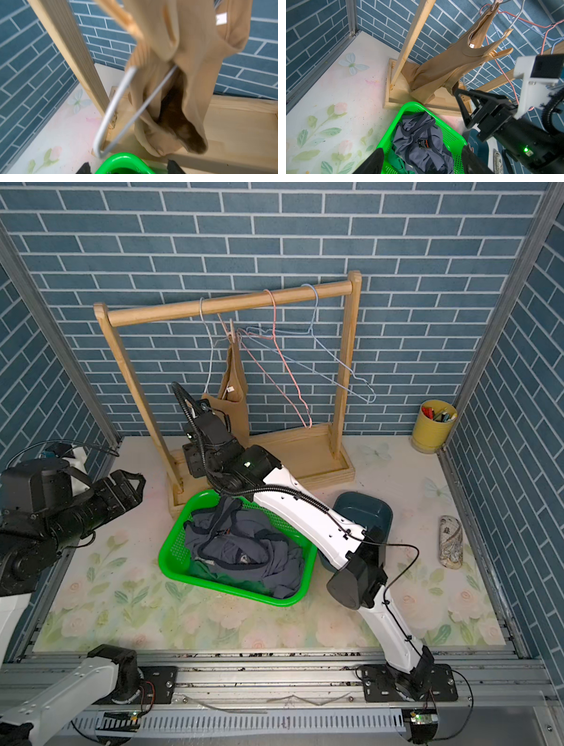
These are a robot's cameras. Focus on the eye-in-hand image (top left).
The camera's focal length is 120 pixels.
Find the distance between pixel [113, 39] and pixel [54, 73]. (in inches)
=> 11 inches
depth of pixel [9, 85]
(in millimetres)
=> 355 millimetres
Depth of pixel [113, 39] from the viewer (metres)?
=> 0.51 metres
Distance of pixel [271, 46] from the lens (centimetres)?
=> 34 centimetres
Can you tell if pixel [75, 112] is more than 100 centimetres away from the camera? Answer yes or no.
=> no
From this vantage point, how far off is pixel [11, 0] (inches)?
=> 13 inches
